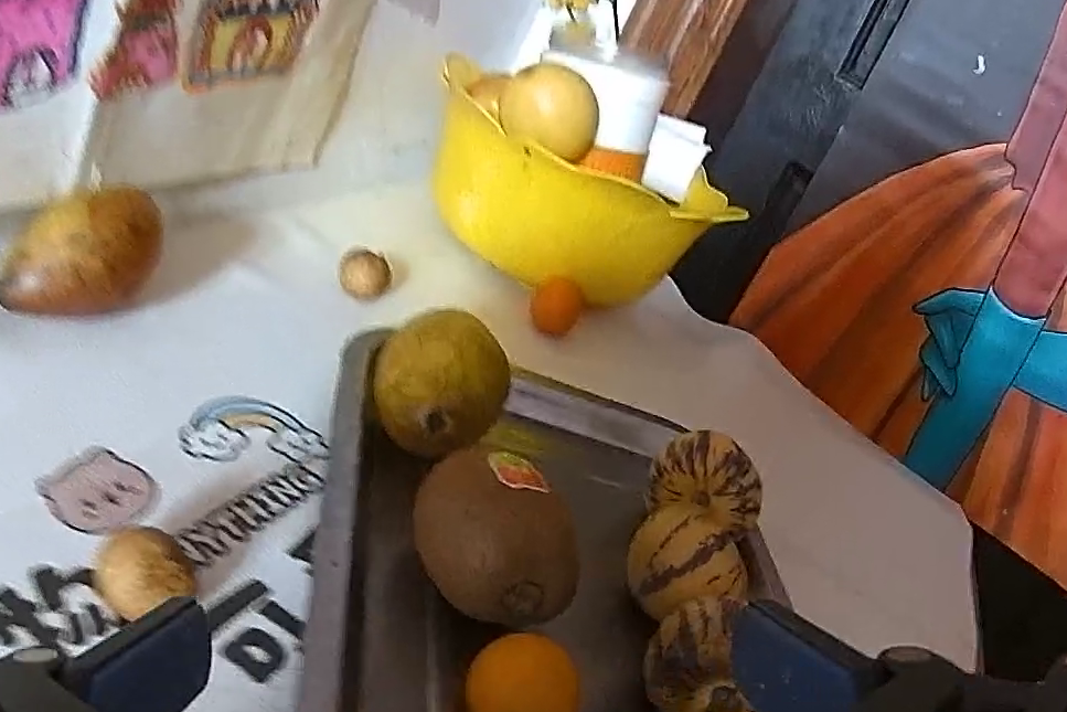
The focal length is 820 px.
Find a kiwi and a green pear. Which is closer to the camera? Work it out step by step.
Kiwi: at (493, 549), depth ≈ 24.7 cm
Green pear: at (440, 380), depth ≈ 30.4 cm
Compare the depths: 24.7 < 30.4
Answer: kiwi
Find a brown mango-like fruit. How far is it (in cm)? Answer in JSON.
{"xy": [77, 251], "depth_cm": 28.2}
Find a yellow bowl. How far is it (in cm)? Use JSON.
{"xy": [551, 216], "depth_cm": 45.6}
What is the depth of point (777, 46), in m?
0.715
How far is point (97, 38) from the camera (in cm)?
27.6
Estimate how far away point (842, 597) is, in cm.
37.3
